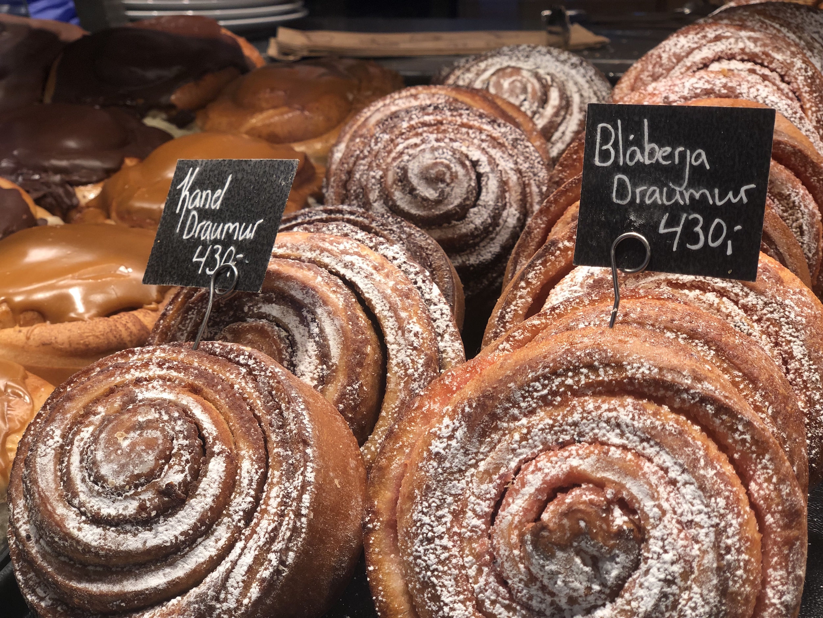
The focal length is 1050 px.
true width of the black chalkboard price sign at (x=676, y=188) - 2.8 inches
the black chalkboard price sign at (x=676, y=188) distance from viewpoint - 15.6 inches
